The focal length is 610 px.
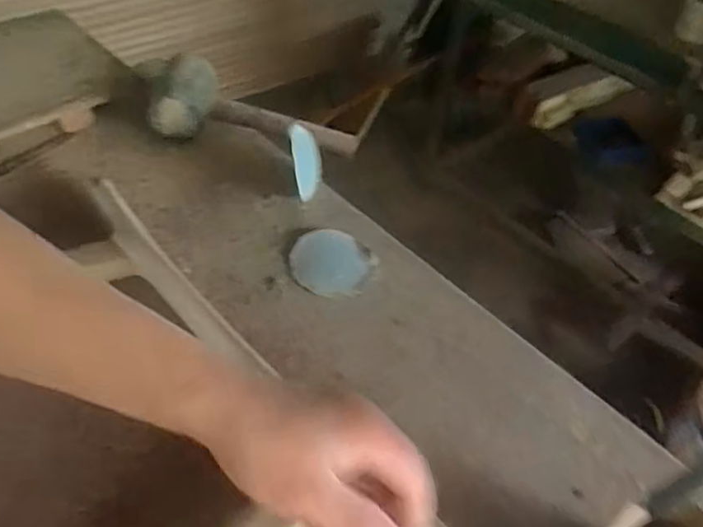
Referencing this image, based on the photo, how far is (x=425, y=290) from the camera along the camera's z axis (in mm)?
803

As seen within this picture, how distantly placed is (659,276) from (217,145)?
135.8cm

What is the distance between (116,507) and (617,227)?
151.7 cm

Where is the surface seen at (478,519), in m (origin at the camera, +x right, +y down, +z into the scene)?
(0.122, 0.246, 0.593)

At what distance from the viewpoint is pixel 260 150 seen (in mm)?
931

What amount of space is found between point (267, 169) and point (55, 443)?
477 millimetres

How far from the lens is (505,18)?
145.8cm

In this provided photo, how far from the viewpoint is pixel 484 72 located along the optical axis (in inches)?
58.64

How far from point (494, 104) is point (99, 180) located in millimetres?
1073

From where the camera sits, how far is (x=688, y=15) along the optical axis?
1.12 m

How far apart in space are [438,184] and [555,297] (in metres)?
0.48

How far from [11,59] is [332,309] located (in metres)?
0.70

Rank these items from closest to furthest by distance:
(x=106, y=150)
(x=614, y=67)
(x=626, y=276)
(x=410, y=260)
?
1. (x=410, y=260)
2. (x=106, y=150)
3. (x=614, y=67)
4. (x=626, y=276)

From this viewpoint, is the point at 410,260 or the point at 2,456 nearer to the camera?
the point at 2,456

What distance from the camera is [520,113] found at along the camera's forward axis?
1539mm

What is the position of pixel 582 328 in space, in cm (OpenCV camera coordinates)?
(63.0, 17.7, 169.5)

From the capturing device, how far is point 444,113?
69.31 inches

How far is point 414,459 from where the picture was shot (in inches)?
13.40

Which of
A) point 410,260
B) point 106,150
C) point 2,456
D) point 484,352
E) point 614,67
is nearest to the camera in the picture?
point 2,456

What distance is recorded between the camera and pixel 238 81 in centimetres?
178.1

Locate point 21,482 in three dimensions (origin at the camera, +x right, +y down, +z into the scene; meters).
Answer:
(-0.328, 0.218, 0.595)

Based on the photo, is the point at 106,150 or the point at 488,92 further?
the point at 488,92
